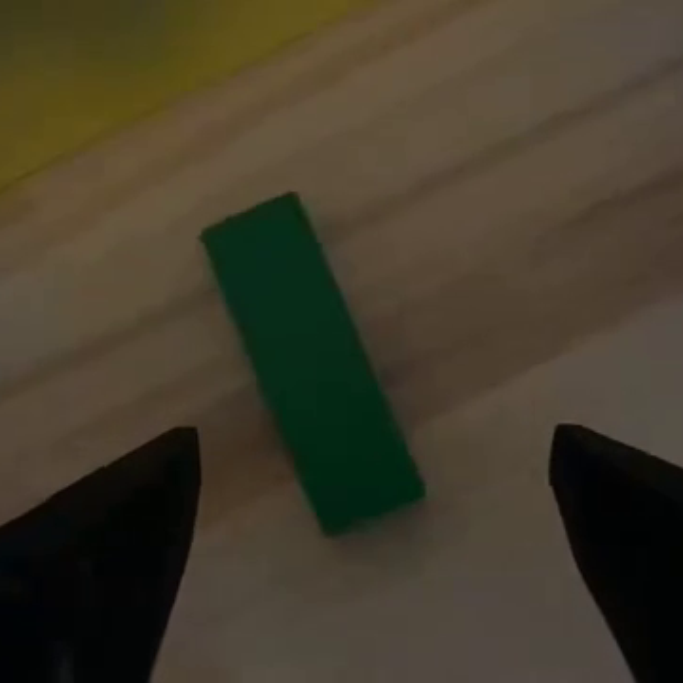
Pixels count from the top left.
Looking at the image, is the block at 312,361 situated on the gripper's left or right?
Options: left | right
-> left
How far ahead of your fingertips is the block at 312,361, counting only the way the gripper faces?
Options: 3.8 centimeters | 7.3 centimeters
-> 3.8 centimeters
